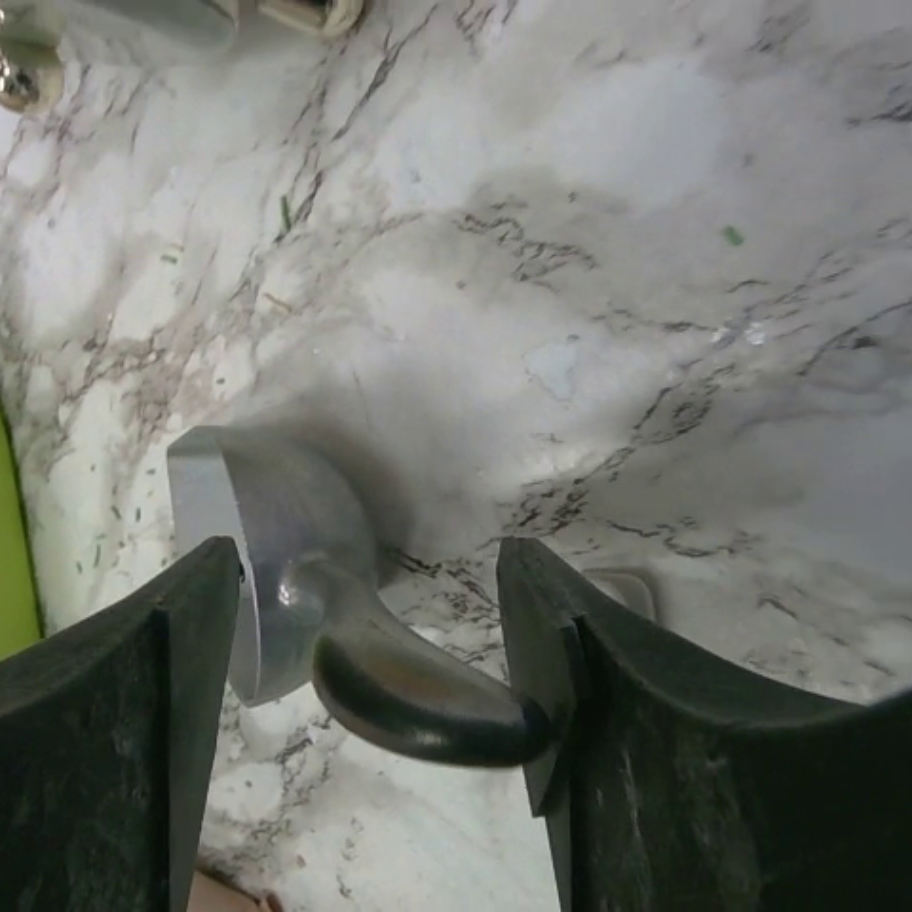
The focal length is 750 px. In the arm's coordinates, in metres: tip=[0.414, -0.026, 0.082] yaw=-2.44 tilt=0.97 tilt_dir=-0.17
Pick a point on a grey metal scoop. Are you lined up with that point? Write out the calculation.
Grey metal scoop: pixel (276, 551)
Going straight down, the gripper lands at: (540, 494)
Gap right in the image ≈ -0.050 m
Gap up in the image ≈ -0.016 m
Image right, in the arm's axes = (cos(yaw), sin(yaw)) = (cos(-2.44), sin(-2.44)) = (-0.764, -0.645)
Image up, in the arm's axes = (-sin(yaw), cos(yaw)) = (0.645, -0.764)
Move = gap right × image right + gap up × image up = -0.050 × (-0.764, -0.645) + (-0.016) × (0.645, -0.764) = (0.028, 0.044) m
Goal = tip + move = (0.414, -0.026) + (0.028, 0.044) = (0.442, 0.018) m
Distance to move = √(0.028² + 0.044²) = 0.052 m
Lined up (within 0.02 m)? 0.052 ≥ 0.02, so no
